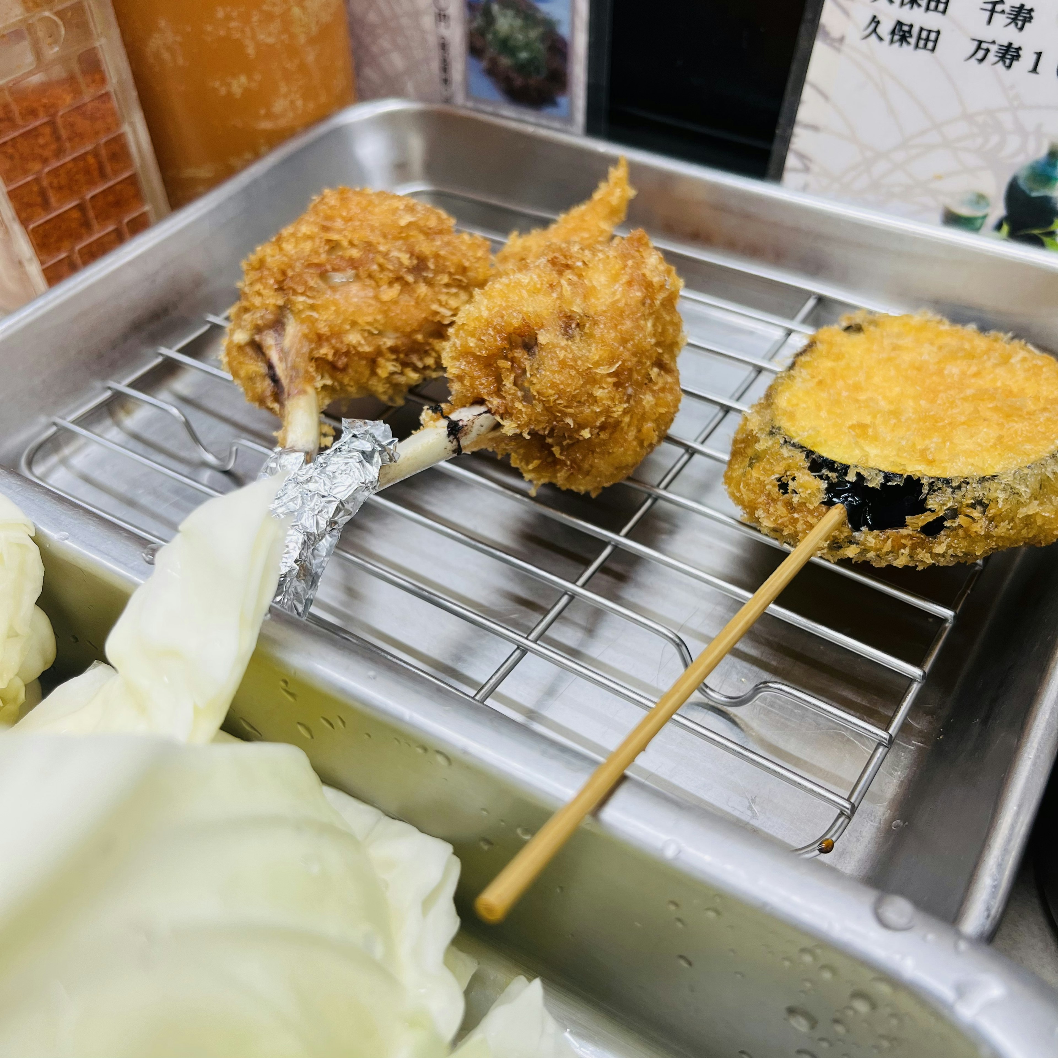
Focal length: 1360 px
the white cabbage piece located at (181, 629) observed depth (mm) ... 219
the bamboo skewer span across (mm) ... 3
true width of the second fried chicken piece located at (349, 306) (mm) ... 59
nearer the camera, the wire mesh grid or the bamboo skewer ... bamboo skewer
